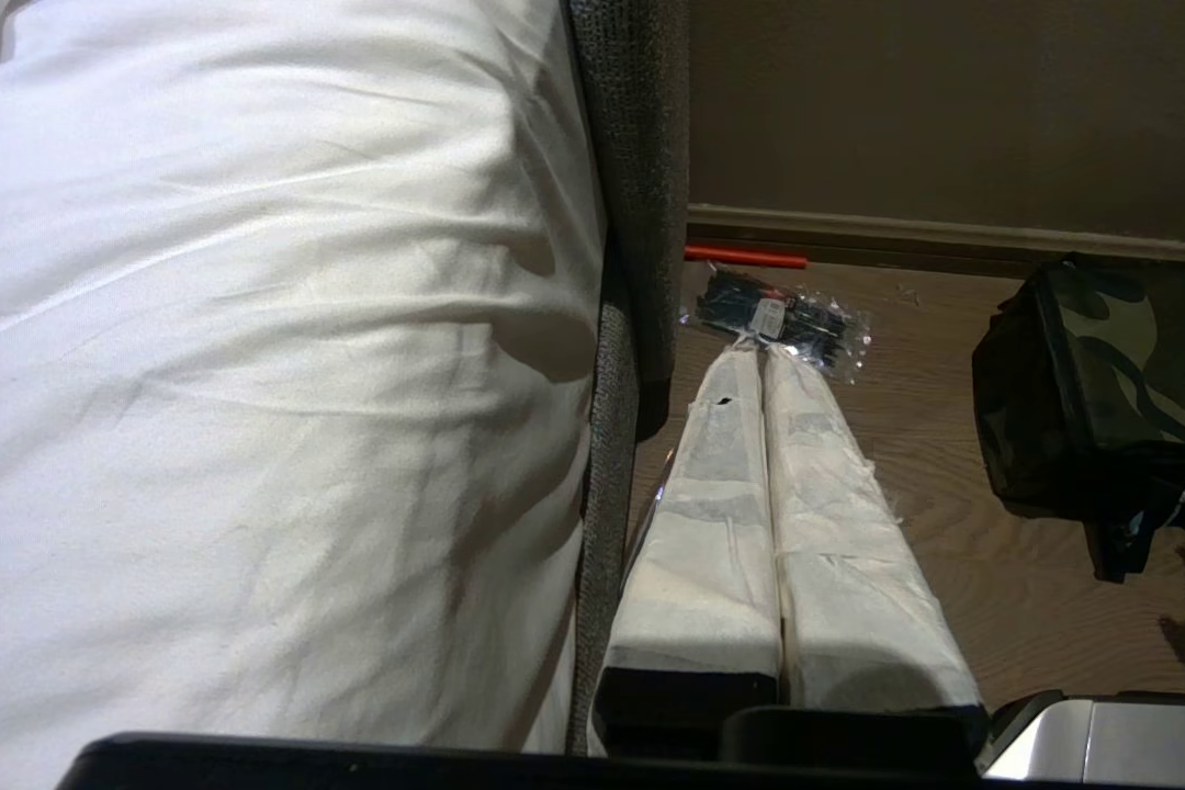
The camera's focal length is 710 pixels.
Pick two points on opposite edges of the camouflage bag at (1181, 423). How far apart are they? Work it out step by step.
True span ≈ 28.1 cm
Endpoints: (1181, 263), (1181, 526)
Apparent span = 526 - 263 = 263 px
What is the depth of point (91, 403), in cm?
18.0
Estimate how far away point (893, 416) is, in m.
0.83
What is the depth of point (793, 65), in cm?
66.3
